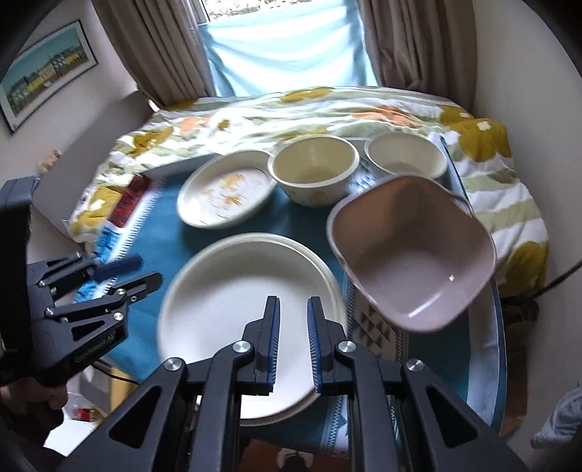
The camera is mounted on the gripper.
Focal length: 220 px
Looking from the camera, how much further away is the spot at pixel (x=414, y=167) than the brown square bowl located at (x=411, y=254)?

Roughly 54 mm.

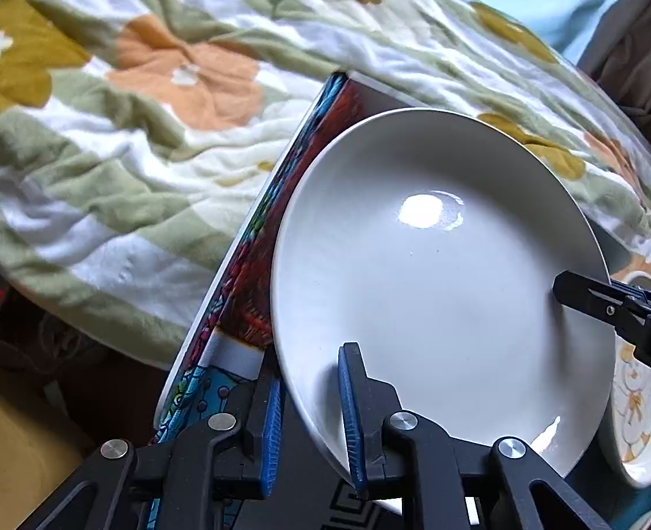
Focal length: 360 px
Looking from the camera, how much further away is the floral blanket located at (x=174, y=82) than the plain white plate located at (x=435, y=280)?

Roughly 277 mm.

